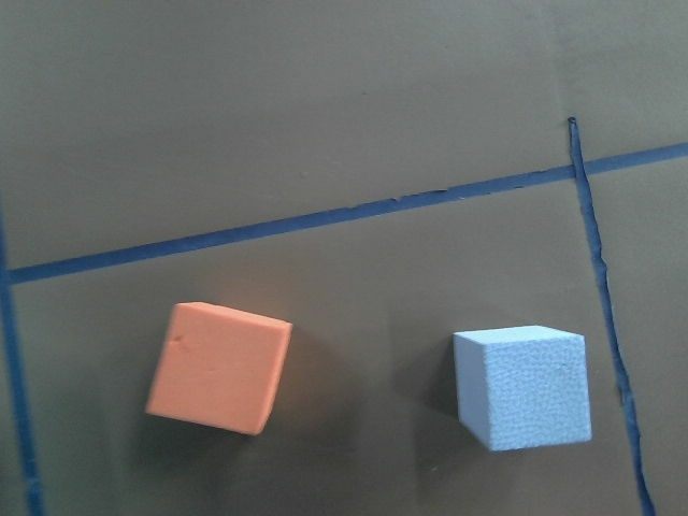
Tell me how far it is between the surface at [251, 111] and the surface at [29, 436]. (in centimetres) No need to be exact. Answer: Around 26 cm.
Tell me how far it is between the surface at [326, 467] and the surface at [313, 206]. (in centimetres) No need to be exact. Answer: Around 18 cm.
Tell me how far it is between the surface at [658, 330] and the surface at [45, 335]. (in centimetres) No need to be exact. Answer: Around 42 cm.
